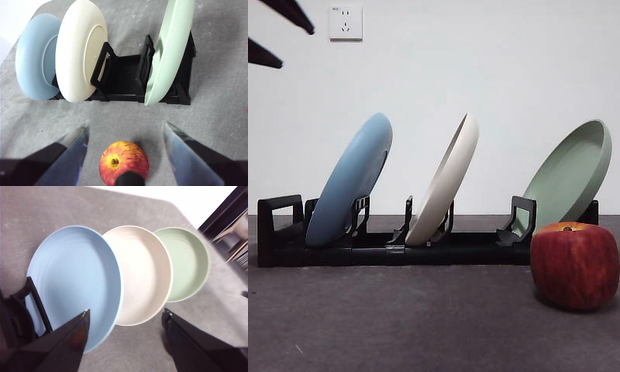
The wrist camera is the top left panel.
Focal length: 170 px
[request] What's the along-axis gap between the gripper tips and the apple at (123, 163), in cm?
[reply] About 7.8 cm.
